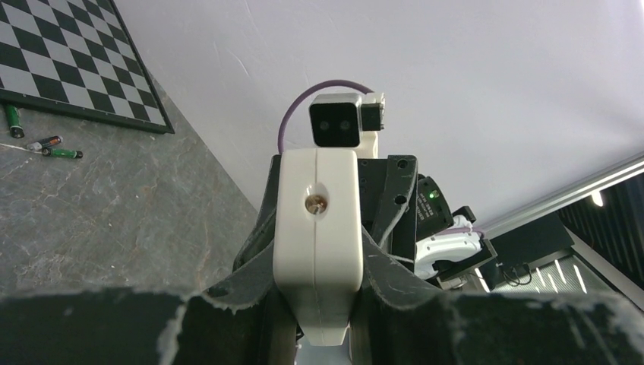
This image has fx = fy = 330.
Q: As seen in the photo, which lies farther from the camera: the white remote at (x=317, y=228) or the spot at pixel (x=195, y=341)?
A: the white remote at (x=317, y=228)
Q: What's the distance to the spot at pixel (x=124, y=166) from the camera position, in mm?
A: 495 mm
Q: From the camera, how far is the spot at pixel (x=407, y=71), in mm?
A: 714 mm
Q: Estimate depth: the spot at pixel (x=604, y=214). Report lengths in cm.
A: 369.1 cm
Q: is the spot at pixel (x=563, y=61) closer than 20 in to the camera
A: nope
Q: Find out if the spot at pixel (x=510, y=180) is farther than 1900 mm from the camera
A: nope
